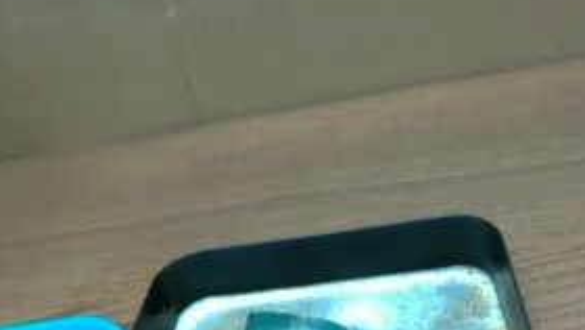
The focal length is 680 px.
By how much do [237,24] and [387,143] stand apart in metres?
0.178

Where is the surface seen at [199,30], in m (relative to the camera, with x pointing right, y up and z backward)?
(-0.084, 0.122, -0.609)

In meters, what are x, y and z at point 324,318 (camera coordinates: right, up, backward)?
(0.017, -0.080, -0.357)

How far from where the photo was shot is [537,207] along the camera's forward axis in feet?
1.372

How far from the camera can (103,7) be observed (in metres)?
0.605

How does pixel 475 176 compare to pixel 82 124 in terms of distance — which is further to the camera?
pixel 82 124

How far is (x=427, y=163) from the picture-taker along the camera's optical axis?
0.495 metres

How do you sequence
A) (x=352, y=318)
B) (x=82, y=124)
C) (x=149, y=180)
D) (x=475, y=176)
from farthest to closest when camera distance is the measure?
(x=82, y=124) → (x=149, y=180) → (x=475, y=176) → (x=352, y=318)

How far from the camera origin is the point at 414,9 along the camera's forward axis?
0.584 metres

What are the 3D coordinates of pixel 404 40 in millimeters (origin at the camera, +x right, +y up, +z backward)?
(99, 111, -599)

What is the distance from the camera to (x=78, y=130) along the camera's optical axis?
2.212 ft

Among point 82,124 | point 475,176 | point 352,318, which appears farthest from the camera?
point 82,124

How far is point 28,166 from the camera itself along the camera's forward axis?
0.674 meters

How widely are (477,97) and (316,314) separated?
28.9 cm

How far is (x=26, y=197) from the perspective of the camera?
2.003 feet

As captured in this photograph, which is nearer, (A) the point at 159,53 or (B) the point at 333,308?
(B) the point at 333,308

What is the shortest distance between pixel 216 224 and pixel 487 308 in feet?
0.716

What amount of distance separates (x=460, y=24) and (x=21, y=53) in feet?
1.328

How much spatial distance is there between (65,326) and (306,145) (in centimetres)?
24.8

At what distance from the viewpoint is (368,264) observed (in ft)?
1.229

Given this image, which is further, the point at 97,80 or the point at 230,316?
the point at 97,80

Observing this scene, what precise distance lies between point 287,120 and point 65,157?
22.5 centimetres

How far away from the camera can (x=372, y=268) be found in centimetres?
37.5
